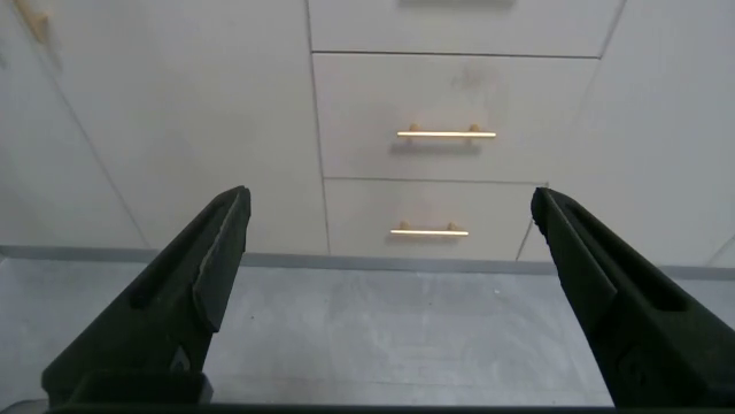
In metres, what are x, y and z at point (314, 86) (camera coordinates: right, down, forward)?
(-0.078, -0.181, 0.574)

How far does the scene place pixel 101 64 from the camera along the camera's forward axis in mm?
557

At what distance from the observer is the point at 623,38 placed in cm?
51.6

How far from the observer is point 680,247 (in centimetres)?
82.9

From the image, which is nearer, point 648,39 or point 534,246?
point 648,39

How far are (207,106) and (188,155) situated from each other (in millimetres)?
117

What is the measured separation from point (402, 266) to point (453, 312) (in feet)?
0.527

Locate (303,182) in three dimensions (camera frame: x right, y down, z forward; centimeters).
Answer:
(-11.6, -4.4, 70.8)

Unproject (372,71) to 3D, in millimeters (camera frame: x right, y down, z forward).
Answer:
(10, -196, 554)

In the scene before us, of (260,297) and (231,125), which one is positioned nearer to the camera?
(231,125)

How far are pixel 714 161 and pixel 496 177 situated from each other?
0.374 m

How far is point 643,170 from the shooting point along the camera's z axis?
2.209ft

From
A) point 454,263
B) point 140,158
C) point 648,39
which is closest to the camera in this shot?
point 648,39

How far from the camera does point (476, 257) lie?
0.860 m

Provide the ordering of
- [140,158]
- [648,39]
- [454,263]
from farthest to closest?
[454,263], [140,158], [648,39]

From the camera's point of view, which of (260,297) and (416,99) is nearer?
(416,99)

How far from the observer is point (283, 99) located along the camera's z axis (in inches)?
23.20

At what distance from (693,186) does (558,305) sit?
346mm

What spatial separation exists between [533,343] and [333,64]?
669 millimetres

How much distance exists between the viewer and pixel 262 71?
55.8 cm

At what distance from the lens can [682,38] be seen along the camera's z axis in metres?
0.516

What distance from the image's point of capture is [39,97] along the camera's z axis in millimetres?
599

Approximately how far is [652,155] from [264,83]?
0.662m
